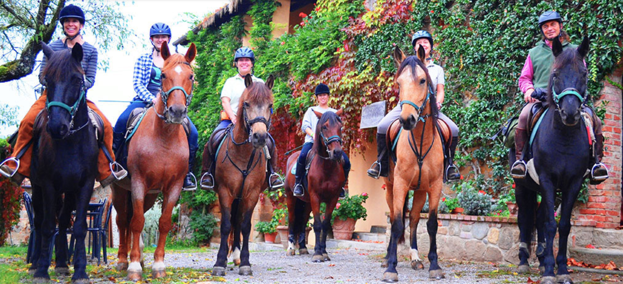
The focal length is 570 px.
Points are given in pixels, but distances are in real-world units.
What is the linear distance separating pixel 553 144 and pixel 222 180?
4.12 metres

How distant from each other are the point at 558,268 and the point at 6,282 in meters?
5.96

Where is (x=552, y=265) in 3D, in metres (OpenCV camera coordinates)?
(2.61, 1.34, 6.15)

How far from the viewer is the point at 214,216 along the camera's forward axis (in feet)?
60.1

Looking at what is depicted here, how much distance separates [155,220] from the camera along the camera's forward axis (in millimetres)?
19219

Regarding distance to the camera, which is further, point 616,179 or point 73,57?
point 616,179

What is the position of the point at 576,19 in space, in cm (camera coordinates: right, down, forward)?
(431, -199, 925)

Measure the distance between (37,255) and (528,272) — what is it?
641 centimetres

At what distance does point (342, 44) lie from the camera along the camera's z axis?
1459cm

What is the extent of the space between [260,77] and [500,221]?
10012mm

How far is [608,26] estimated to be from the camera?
881cm

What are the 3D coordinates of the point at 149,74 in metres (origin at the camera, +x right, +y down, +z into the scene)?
(-2.17, -0.91, 7.63)

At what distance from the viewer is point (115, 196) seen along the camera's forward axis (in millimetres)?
7762

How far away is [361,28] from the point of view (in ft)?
45.7

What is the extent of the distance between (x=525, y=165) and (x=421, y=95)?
1.56 m

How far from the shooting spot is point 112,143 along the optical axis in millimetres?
7301

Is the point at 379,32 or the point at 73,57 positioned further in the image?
the point at 379,32

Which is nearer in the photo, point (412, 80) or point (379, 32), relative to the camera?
point (412, 80)

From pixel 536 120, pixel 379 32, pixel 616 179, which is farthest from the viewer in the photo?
pixel 379 32

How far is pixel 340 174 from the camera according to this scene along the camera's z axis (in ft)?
33.1

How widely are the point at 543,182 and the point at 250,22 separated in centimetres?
1418

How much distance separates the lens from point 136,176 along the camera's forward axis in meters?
6.69

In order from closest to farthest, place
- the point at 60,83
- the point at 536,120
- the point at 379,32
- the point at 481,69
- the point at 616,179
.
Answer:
the point at 60,83, the point at 536,120, the point at 616,179, the point at 481,69, the point at 379,32
